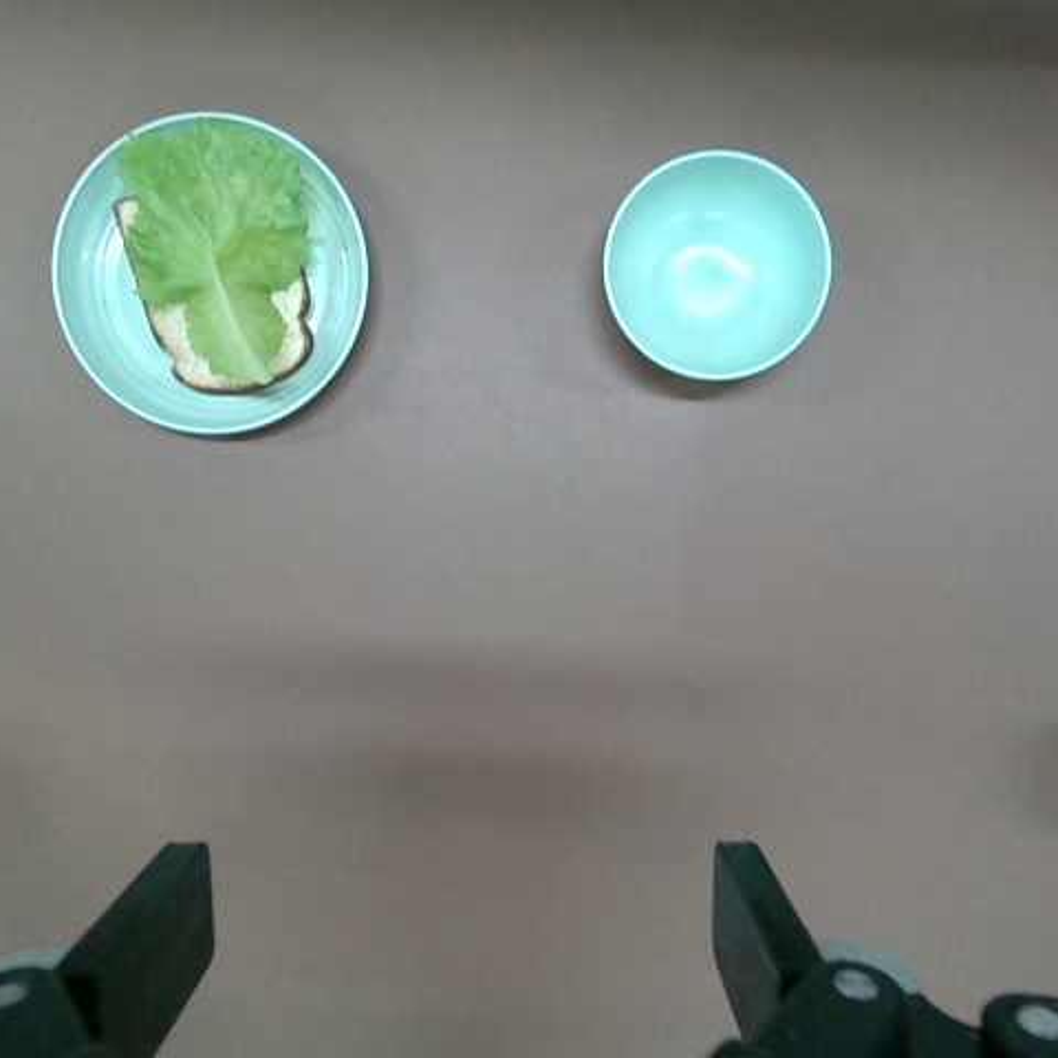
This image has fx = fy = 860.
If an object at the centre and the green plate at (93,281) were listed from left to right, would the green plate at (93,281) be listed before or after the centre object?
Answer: before
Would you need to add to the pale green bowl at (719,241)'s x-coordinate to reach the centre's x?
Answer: no
